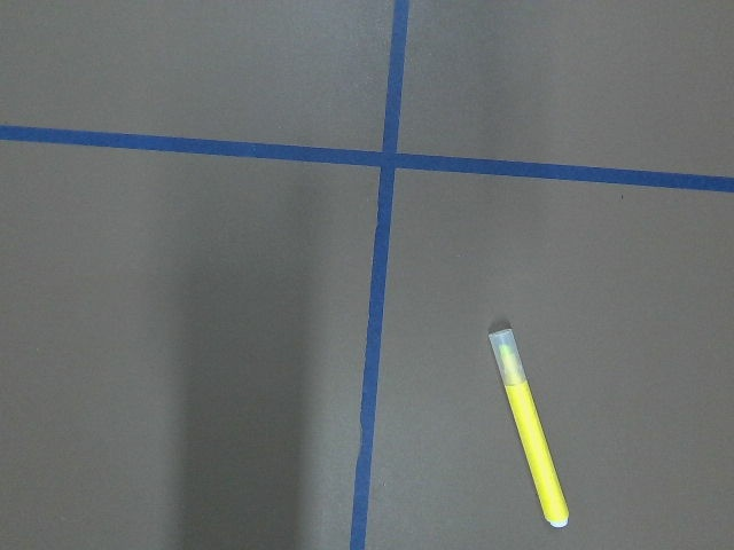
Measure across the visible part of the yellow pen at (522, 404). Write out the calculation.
Physical size ≈ 13.7 cm
Opposite edges: (499, 331), (560, 526)
Size in pixels = √((560 - 499)² + (526 - 331)²) = 204 px
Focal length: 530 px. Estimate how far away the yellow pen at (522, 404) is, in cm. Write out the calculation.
Distance from the camera = focal length × physical size / size in pixels = 530 × 13.7 / 204 = 35.6 cm
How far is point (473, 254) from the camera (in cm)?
36.1
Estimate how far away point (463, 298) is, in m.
0.36
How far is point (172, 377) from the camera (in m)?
0.36
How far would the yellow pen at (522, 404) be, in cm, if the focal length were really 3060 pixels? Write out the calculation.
Distance from the camera = focal length × physical size / size in pixels = 3060 × 13.7 / 204 = 205.5 cm
